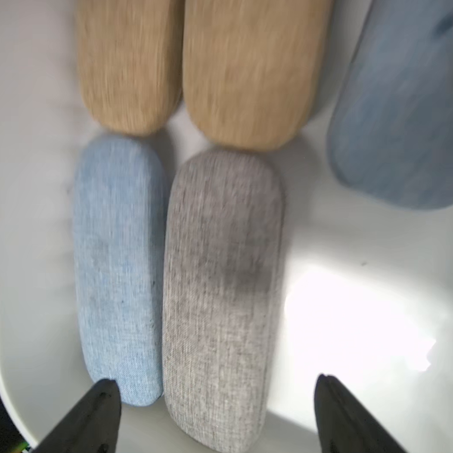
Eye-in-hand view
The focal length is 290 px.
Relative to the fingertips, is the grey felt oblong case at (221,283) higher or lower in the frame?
higher

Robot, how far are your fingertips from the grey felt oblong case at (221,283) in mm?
approx. 54 mm

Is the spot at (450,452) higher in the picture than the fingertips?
no

